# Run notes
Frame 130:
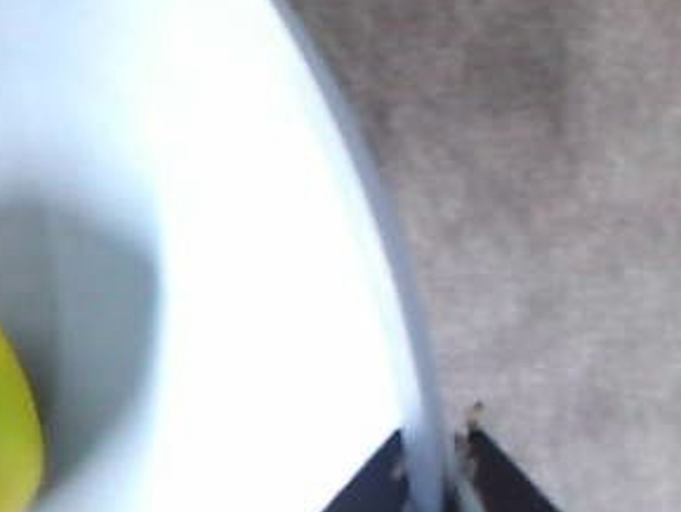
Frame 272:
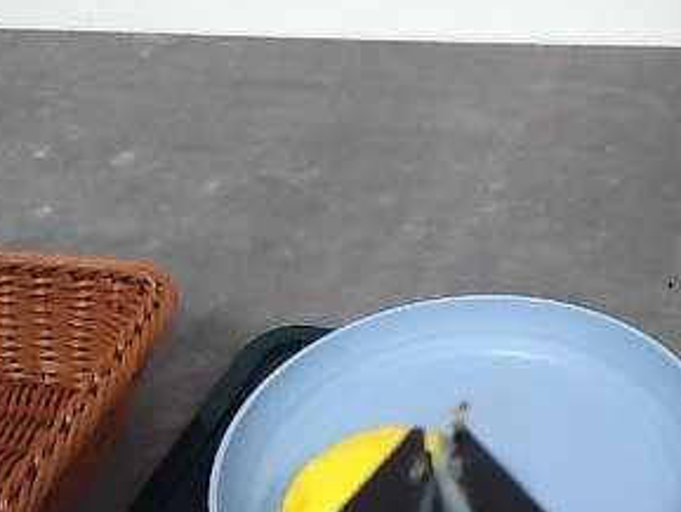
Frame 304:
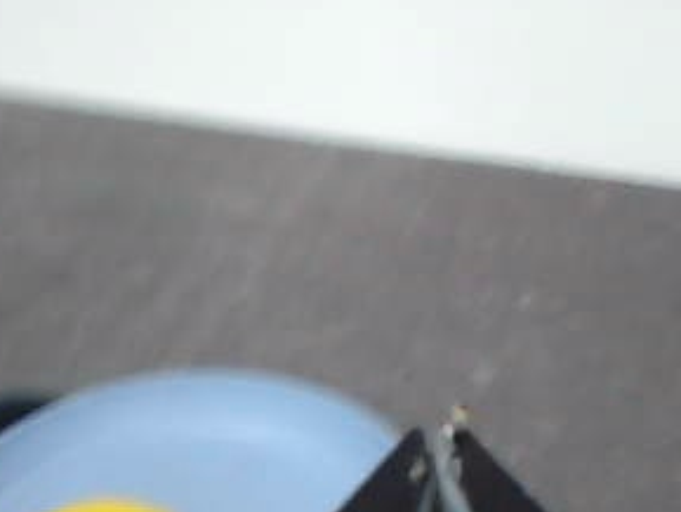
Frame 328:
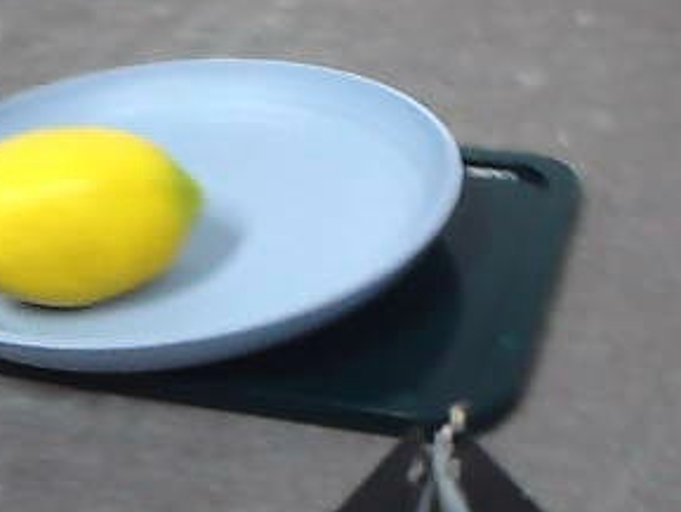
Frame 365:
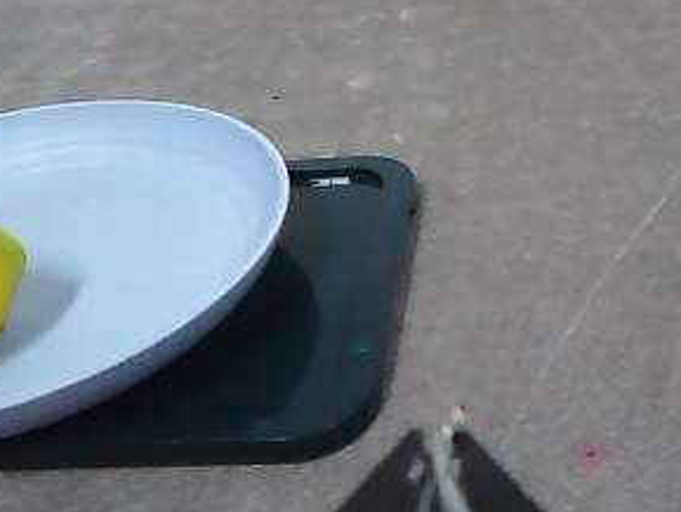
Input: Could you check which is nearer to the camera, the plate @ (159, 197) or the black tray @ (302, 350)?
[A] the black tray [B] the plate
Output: A
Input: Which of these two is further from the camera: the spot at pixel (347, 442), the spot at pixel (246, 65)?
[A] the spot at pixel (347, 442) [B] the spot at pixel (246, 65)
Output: B
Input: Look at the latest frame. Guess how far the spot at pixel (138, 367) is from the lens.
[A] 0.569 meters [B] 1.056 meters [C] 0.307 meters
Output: C
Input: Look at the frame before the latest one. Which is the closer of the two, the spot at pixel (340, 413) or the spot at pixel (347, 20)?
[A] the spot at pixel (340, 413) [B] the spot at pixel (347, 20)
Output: A
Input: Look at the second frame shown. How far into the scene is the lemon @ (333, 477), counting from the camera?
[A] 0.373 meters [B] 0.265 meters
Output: A
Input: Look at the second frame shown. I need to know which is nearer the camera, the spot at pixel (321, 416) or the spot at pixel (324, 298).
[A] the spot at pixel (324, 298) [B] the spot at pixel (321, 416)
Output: B
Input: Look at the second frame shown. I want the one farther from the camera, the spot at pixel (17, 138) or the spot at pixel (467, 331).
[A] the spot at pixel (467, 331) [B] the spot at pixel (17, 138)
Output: B
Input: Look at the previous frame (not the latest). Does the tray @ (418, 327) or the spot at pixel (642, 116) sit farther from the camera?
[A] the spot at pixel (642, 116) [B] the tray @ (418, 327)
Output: A
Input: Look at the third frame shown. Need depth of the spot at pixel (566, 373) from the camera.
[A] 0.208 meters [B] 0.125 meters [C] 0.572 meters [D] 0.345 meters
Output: C
